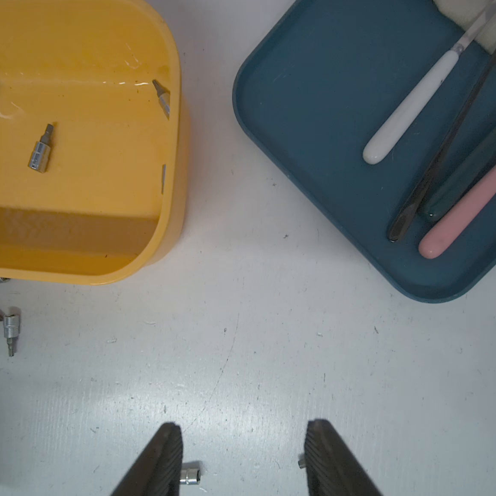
### distance left right from fingers to the blue cutlery tray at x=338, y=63? Give it in cm. Use a full sentence.
The TCP must translate sideways to align with the blue cutlery tray, by 8.8 centimetres right.

### To point directly at the blue cutlery tray, which way does the arm need to shift in the wrist camera view, upward or downward? Use a full sentence.
To line up on the blue cutlery tray, the camera view shows the gripper should go up.

### How far forward must the end effector still travel before its fingertips draw even with the blue cutlery tray? Give it in cm. Use a full sentence.
In the pointing direction, the distance still to close between the jaws and the blue cutlery tray is 20.2 centimetres.

